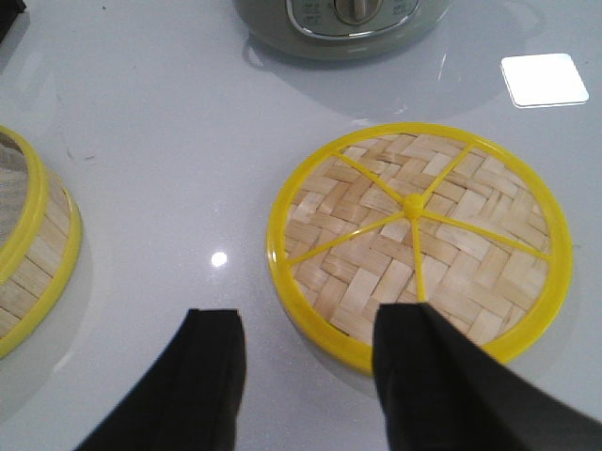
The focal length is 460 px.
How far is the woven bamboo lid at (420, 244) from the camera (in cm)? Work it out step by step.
True size ≈ 21.6 cm
Opposite edges: (268, 257), (567, 233)
Apparent size = √((567 - 268)² + (257 - 233)²) = 300 px
Depth = focal length × true size / apparent size = 460 × 21.6 / 300 = 33.1 cm
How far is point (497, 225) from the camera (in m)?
0.330
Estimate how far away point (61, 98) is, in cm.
50.6
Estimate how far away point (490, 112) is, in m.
0.435
